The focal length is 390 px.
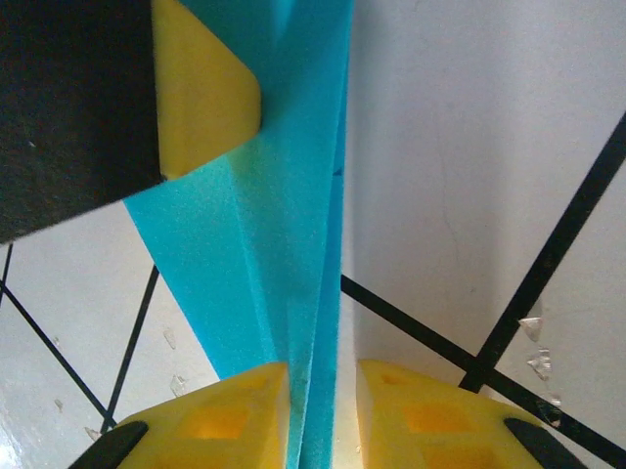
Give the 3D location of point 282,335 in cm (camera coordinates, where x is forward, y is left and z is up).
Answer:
(10.4, 0.8, -2.6)

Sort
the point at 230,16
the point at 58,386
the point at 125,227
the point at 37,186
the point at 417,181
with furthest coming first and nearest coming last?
1. the point at 58,386
2. the point at 125,227
3. the point at 230,16
4. the point at 417,181
5. the point at 37,186

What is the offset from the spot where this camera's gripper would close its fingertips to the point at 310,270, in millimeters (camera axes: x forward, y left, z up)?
(5, 3, 26)

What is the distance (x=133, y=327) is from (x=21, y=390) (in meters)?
0.099

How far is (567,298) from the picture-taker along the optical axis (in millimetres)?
73

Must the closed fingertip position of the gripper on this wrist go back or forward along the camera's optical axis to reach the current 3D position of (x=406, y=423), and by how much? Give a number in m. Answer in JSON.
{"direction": "back", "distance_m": 0.029}

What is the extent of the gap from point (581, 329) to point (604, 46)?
0.052 metres

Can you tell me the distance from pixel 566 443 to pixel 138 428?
0.259 ft

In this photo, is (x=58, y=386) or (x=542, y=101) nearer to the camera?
(x=542, y=101)

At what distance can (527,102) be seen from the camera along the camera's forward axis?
0.248 feet

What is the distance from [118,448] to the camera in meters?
0.057

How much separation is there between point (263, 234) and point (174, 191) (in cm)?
3.8

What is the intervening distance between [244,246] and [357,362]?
1.73 inches

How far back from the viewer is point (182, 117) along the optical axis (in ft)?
0.250

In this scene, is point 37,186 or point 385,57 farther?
point 385,57

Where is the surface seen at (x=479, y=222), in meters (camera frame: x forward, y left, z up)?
(0.081, -0.035, 0.003)

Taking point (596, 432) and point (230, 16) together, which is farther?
point (230, 16)

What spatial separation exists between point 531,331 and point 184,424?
68 mm

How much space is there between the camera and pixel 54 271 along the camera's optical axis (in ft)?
0.551

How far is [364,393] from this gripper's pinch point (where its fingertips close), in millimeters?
16

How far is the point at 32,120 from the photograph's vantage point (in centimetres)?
6.1

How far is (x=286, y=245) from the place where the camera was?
10.2 centimetres

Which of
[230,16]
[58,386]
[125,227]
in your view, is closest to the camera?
[230,16]

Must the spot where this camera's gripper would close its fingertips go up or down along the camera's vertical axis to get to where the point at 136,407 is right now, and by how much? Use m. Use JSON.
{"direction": "down", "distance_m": 0.028}

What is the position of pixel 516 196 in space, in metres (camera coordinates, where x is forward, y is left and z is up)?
(0.077, -0.041, 0.008)

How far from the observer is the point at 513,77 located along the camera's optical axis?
0.252ft

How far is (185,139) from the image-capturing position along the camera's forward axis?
3.04 inches
